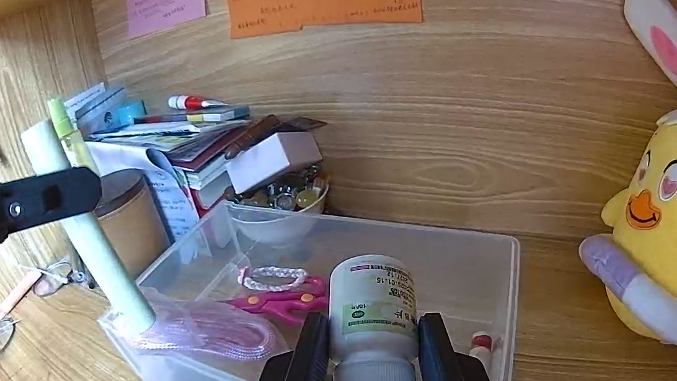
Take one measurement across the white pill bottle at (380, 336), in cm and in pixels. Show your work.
Real span ≈ 2.6 cm
Opposite edges: (330, 339), (417, 335)
Span in the image = √((417 − 330)² + (339 − 335)²) = 87 px
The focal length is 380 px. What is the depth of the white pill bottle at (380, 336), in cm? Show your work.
Distance = focal length × real span / span in the image = 380 × 2.6 / 87 = 11.4 cm
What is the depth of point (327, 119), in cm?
38.4
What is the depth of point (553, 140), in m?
0.318
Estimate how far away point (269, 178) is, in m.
0.360
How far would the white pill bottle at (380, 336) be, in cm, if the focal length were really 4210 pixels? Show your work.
Distance = focal length × real span / span in the image = 4210 × 2.6 / 87 = 125.8 cm
